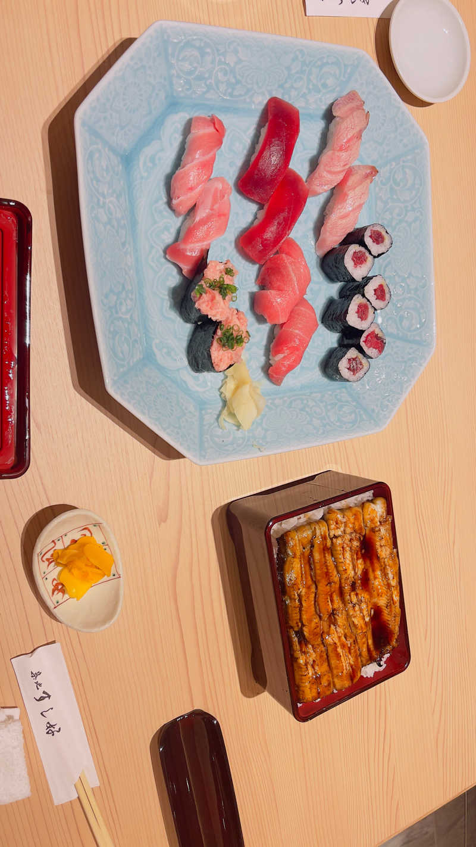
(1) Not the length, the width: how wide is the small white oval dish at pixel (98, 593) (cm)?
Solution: The small white oval dish at pixel (98, 593): about 5.9 centimetres.
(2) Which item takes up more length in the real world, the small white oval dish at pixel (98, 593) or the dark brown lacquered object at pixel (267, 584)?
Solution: Looks like the dark brown lacquered object.
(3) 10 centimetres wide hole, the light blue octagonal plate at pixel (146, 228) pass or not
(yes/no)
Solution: no
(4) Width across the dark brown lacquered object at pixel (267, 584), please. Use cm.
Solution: 11.2 centimetres wide.
